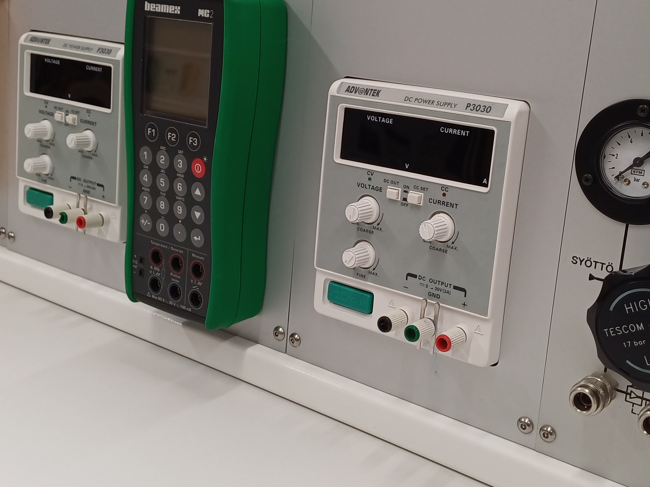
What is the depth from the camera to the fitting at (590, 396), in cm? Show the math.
Edge pixels: (573, 409), (613, 376)
Actual size across the line of sight ~ 2.6 cm
Apparent size = sqrt((613 - 573)**2 + (409 - 376)**2) = 52 px
Focal length ~ 860 px
Depth = focal length * actual size / apparent size = 860 * 2.6 / 52 = 43.0 cm
